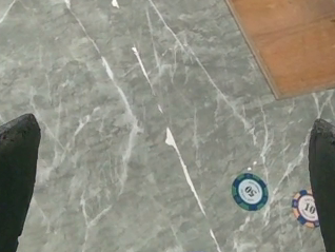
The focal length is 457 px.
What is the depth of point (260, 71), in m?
0.57
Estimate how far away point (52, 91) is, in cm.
48.2
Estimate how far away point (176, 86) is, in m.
0.53
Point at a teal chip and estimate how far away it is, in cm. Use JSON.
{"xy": [251, 190], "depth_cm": 47.6}
